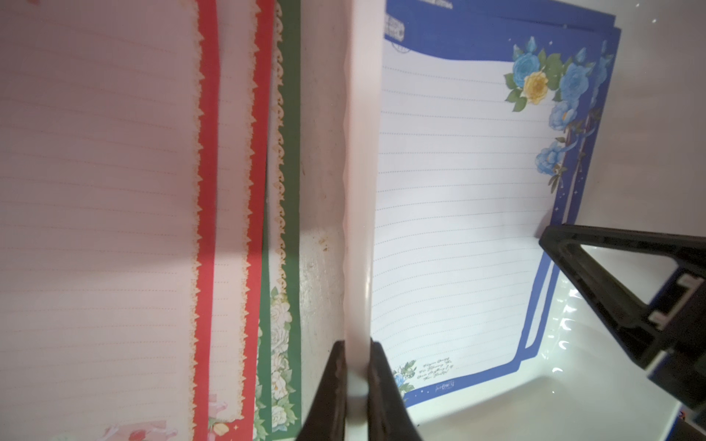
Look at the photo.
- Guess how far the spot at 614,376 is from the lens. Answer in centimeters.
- Depth: 20.3 cm.
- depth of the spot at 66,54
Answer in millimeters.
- Somewhere near 91 mm.
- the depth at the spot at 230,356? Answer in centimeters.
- 14.0 cm, roughly.
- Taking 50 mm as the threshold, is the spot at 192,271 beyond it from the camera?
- yes
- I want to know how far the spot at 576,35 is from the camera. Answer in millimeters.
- Roughly 149 mm from the viewpoint.
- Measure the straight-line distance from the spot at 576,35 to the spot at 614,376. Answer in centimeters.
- 24.7 cm or so.
